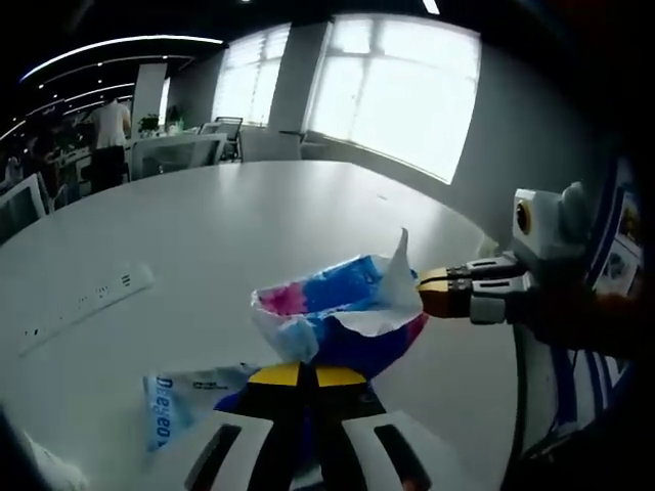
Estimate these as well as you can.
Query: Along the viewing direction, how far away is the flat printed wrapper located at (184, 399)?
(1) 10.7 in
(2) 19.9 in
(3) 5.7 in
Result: (3)
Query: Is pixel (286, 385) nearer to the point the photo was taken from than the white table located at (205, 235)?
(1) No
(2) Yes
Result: (2)
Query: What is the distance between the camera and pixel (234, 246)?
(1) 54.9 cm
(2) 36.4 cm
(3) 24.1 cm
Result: (2)
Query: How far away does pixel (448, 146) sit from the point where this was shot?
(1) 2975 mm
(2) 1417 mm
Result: (2)
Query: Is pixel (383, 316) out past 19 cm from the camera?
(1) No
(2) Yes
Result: (1)
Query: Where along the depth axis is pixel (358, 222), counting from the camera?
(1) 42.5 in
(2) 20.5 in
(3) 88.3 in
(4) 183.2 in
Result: (2)
